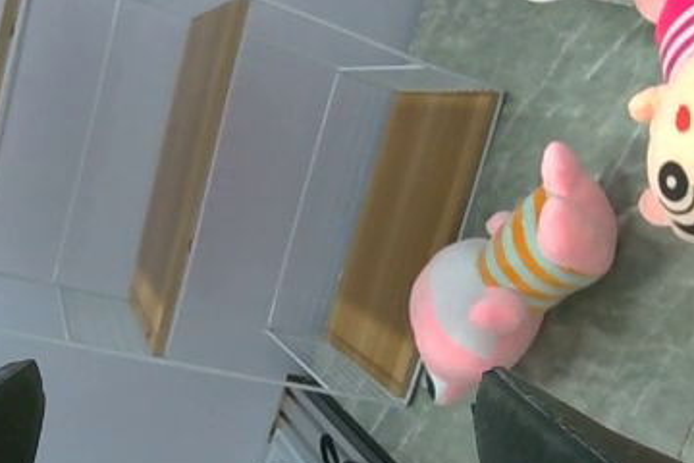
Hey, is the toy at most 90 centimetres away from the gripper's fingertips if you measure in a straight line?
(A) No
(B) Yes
B
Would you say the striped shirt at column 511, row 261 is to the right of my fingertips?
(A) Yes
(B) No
A
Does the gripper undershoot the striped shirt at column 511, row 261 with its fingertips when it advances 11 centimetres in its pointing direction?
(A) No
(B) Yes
B
